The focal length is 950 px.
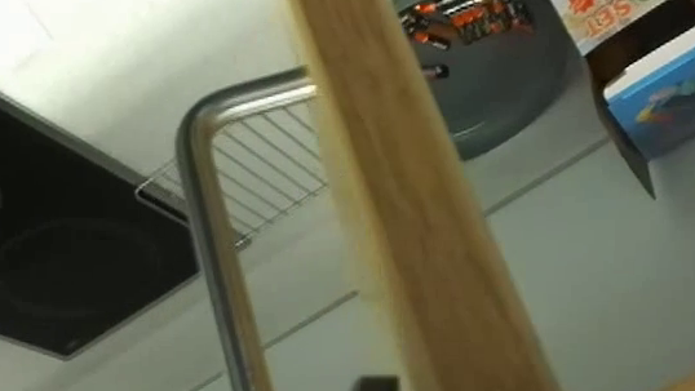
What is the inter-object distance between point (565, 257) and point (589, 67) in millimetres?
238

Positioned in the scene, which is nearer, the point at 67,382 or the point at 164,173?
the point at 164,173

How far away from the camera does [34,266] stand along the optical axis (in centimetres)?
107.7

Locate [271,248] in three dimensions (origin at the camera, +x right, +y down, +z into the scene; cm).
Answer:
(-9.2, 6.7, 120.0)

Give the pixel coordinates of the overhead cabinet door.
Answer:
[438, 216]

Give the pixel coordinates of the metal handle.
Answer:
(228, 280)

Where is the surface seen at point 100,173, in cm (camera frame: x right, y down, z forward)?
(-24.5, -1.9, 99.8)

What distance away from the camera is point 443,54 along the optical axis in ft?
3.236

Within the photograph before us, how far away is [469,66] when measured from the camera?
100.8 centimetres

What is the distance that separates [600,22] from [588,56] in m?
0.030

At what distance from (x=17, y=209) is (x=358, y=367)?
16.01 inches

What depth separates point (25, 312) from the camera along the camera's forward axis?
1137 millimetres

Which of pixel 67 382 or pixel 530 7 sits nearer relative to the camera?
pixel 530 7

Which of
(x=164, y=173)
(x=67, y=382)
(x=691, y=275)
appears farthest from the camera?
(x=67, y=382)

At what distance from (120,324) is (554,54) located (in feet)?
2.043

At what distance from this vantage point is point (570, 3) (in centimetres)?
85.0

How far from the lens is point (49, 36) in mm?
874

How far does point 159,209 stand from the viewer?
1060mm

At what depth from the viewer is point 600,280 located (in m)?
0.948
